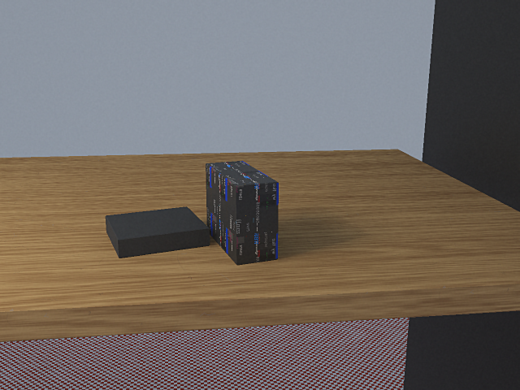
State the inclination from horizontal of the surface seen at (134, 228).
around 0°
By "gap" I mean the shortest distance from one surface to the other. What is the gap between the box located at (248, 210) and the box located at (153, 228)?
around 0.4 in
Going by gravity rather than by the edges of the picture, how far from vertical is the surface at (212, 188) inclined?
around 0°
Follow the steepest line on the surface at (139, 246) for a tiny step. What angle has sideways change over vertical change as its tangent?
around 0°
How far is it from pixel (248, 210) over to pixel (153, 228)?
around 4.5 in
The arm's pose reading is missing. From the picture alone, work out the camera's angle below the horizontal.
around 15°
